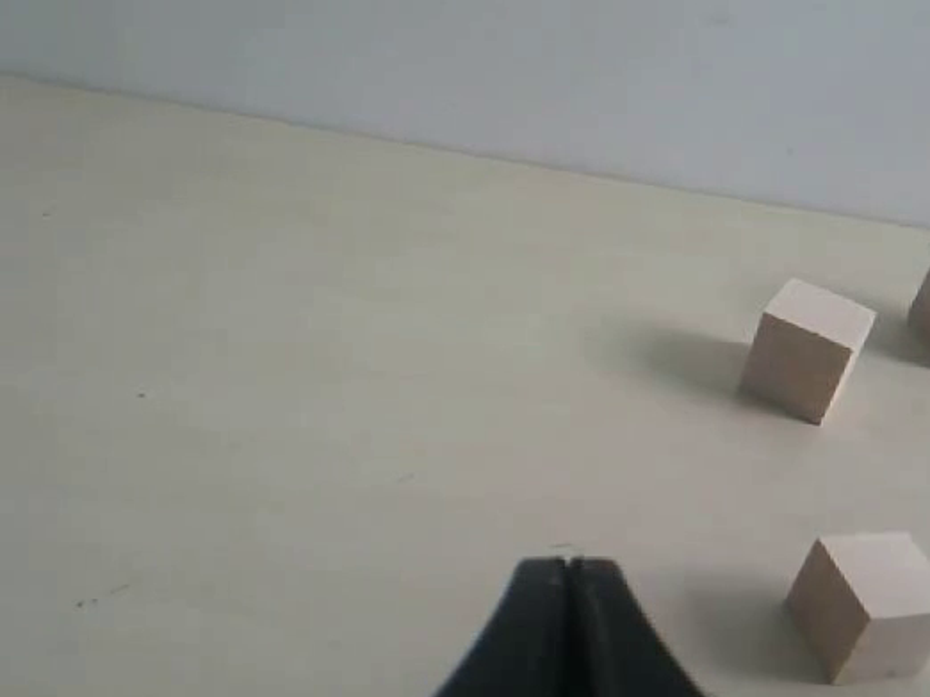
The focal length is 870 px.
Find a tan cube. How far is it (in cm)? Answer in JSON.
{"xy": [873, 606], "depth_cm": 30.8}
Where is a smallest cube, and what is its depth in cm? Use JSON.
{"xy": [813, 330], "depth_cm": 43.5}
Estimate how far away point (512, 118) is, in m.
0.643
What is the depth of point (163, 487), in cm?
34.9
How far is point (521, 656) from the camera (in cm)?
8.9
